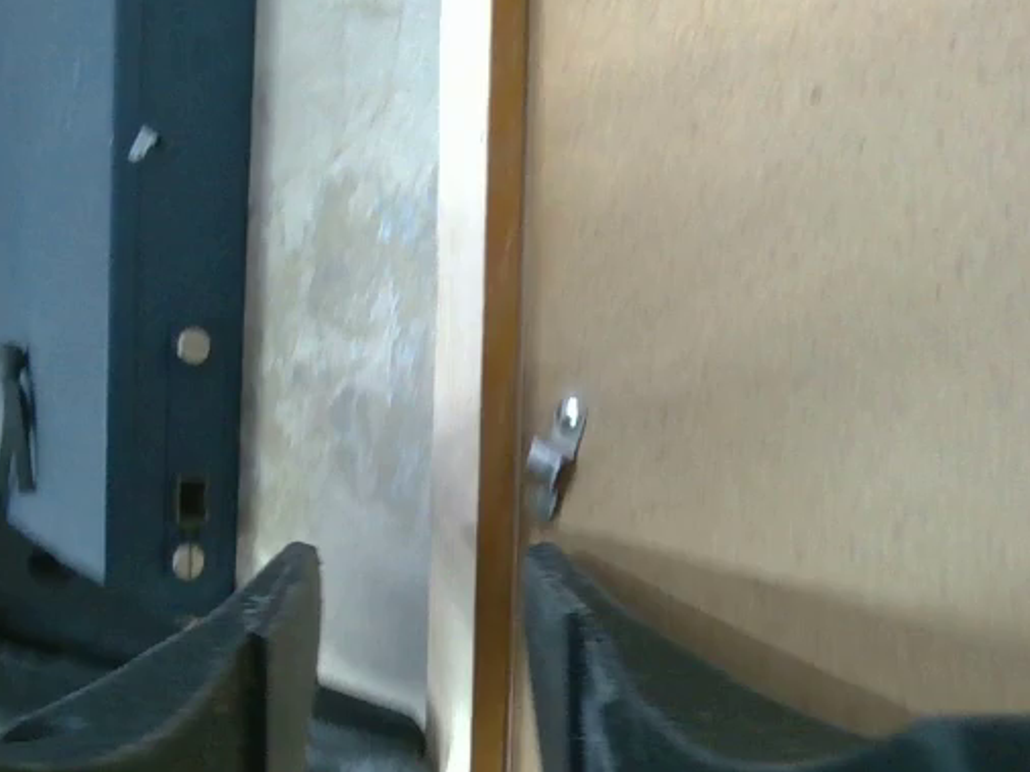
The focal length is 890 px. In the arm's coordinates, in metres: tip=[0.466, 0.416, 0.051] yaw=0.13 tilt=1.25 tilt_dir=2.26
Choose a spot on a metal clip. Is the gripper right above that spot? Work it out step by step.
Metal clip: at (550, 451)
Spot straight below the gripper: (506, 558)
Gap right in the picture ~ 0.011 m
Gap up in the picture ~ 0.019 m
Picture right, in the arm's axes = (cos(yaw), sin(yaw)) = (cos(0.13), sin(0.13)) = (0.992, 0.130)
Picture up, in the arm's axes = (-sin(yaw), cos(yaw)) = (-0.130, 0.992)
Move = gap right * picture right + gap up * picture up = 0.011 * (0.992, 0.130) + 0.019 * (-0.130, 0.992) = (0.008, 0.020) m
New position = tip + move = (0.466, 0.416) + (0.008, 0.020) = (0.474, 0.436) m
Distance to move = sqrt(0.008**2 + 0.020**2) = 0.022 m
Lined up (within 0.02 m)? 0.022 >= 0.02, so no
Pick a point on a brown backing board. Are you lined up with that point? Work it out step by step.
Brown backing board: at (902, 221)
Spot straight below the gripper: (506, 558)
Gap right in the picture ~ 0.071 m
Gap up in the picture ~ 0.043 m
Picture right, in the arm's axes = (cos(yaw), sin(yaw)) = (cos(0.13), sin(0.13)) = (0.992, 0.130)
Picture up, in the arm's axes = (-sin(yaw), cos(yaw)) = (-0.130, 0.992)
Move = gap right * picture right + gap up * picture up = 0.071 * (0.992, 0.130) + 0.043 * (-0.130, 0.992) = (0.065, 0.052) m
New position = tip + move = (0.466, 0.416) + (0.065, 0.052) = (0.531, 0.468) m
Distance to move = sqrt(0.065**2 + 0.052**2) = 0.083 m
Lined up (within 0.02 m)? 0.083 >= 0.02, so no
